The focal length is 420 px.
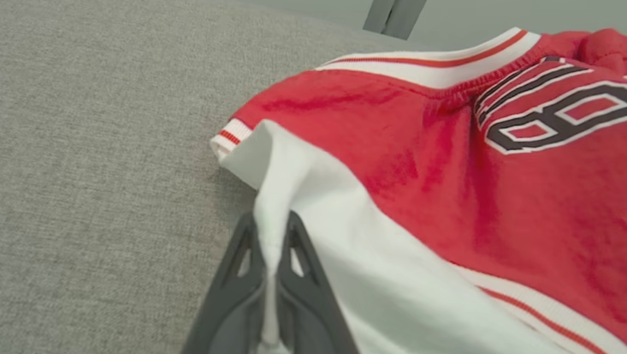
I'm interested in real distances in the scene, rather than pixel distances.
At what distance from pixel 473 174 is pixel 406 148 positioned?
0.116 ft

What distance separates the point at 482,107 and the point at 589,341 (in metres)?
0.126

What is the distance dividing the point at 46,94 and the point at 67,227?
0.263 feet

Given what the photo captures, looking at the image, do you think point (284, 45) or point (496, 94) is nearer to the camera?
point (496, 94)

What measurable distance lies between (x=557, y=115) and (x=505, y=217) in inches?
2.32

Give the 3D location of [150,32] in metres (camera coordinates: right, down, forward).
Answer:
(-0.097, -0.088, 0.244)

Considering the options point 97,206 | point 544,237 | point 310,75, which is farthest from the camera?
point 310,75

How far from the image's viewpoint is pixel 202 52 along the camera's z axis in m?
0.241

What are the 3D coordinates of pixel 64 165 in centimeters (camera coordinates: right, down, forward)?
(-9.7, -0.5, 15.2)

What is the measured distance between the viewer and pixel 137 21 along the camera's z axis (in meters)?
0.250

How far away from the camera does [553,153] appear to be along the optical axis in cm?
19.0

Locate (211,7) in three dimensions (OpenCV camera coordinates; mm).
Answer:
(-73, -123, 299)

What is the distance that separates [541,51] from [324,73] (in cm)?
13.0

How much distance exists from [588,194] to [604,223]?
0.044ft

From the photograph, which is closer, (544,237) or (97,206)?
(97,206)

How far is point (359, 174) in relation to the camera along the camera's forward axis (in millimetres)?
174

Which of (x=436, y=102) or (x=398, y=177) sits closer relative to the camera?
(x=398, y=177)

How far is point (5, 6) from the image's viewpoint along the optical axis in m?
0.224

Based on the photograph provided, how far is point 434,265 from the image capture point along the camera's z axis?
130 millimetres

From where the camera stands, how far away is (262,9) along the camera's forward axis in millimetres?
321

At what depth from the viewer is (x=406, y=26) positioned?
674mm

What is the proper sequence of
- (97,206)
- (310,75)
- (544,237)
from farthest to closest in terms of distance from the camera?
(310,75) → (544,237) → (97,206)

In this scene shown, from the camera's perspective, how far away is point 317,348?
6.8cm
